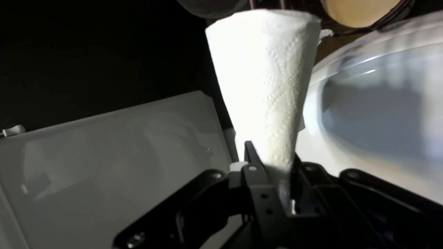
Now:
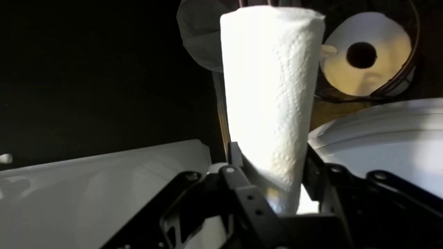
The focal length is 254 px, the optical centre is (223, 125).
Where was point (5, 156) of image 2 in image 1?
[17, 127]
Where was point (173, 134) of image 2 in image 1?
[175, 91]
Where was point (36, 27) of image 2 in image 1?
out of view
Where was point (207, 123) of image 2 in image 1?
[208, 77]
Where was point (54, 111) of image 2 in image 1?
[52, 79]
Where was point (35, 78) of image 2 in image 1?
[25, 47]
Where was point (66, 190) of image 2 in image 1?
[78, 150]
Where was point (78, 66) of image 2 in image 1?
[66, 30]
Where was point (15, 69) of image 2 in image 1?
[3, 40]
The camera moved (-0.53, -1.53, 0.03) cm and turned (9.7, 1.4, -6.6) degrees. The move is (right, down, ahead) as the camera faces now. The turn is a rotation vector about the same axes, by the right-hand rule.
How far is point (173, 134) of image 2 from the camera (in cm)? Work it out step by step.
In image 1: (175, 91)
Lens distortion: small
With the camera's turn undone = (175, 91) rotated by (-9.7, -1.4, 6.6) degrees = (171, 128)
Shift in y = 128 − 134 = -6 px, too small to triangulate
Depth ≈ 70.6 cm
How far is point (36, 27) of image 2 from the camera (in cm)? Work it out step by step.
In image 1: out of view, so can't triangulate
Depth ≈ 46.7 cm
